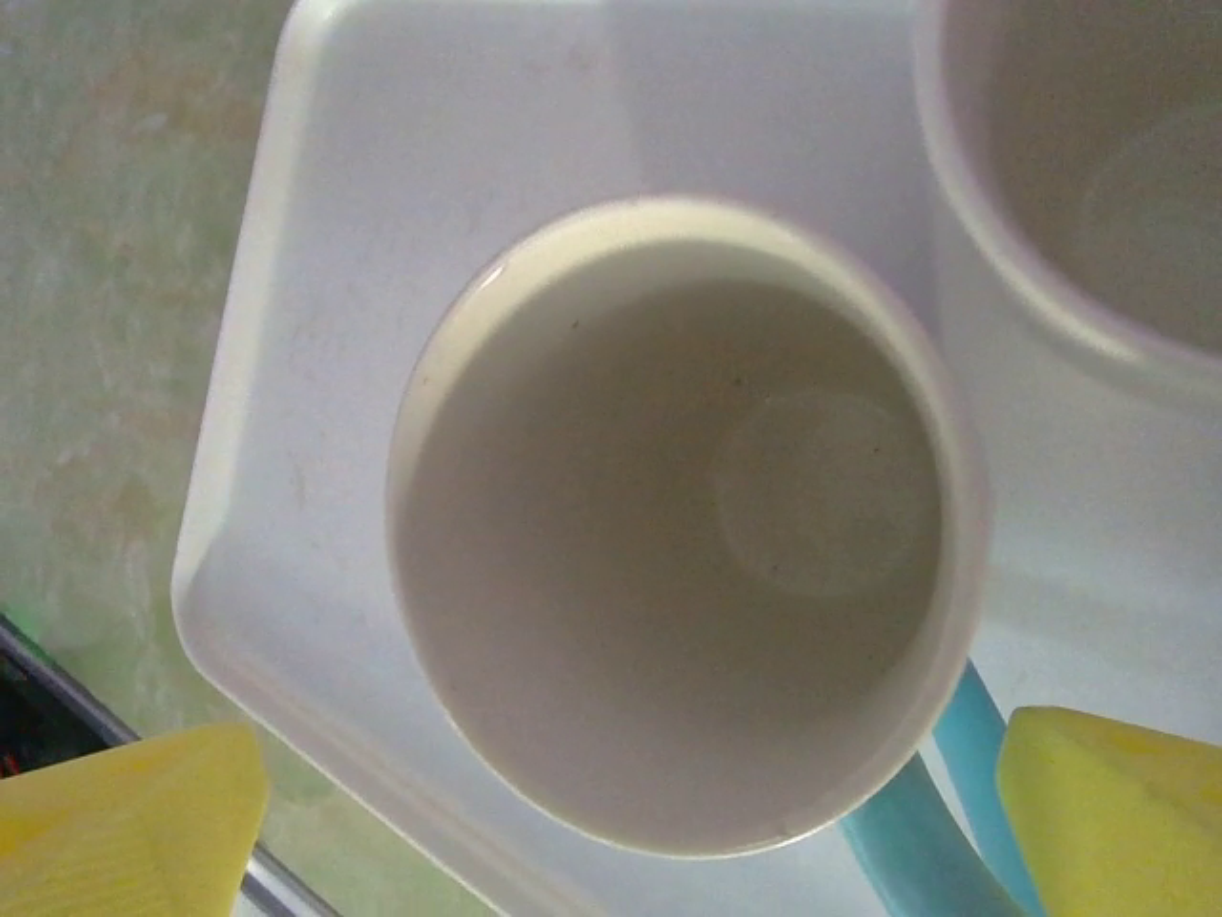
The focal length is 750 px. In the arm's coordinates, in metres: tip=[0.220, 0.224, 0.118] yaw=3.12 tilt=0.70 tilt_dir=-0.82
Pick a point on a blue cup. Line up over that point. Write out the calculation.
Blue cup: pixel (678, 526)
Spot straight below the gripper: (708, 703)
Offset right in the image ≈ -0.027 m
Offset up in the image ≈ 0.024 m
Image right, in the arm's axes = (cos(yaw), sin(yaw)) = (cos(3.12), sin(3.12)) = (-1.000, 0.022)
Image up, in the arm's axes = (-sin(yaw), cos(yaw)) = (-0.022, -1.000)
Move = offset right × image right + offset up × image up = -0.027 × (-1.000, 0.022) + 0.024 × (-0.022, -1.000) = (0.026, -0.025) m
Goal = tip + move = (0.220, 0.224) + (0.026, -0.025) = (0.246, 0.199) m
Length of the move = √(0.026² + (-0.025)²) = 0.036 m
Lined up already (within 0.02 m)? 0.036 ≥ 0.02, so no
